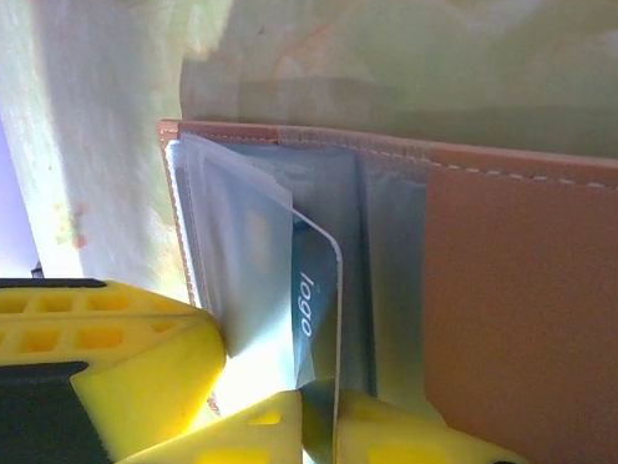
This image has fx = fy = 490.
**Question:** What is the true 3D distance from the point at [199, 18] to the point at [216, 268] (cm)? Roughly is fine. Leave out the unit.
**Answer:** 6

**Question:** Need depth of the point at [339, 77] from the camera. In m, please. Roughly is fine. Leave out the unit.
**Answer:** 0.09

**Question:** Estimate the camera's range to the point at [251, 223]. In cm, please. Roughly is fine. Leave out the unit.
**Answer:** 10

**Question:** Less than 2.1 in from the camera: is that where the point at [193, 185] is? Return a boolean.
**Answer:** False

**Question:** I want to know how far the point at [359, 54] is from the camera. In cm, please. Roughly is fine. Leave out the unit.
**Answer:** 8

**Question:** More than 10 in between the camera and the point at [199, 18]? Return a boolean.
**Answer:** False

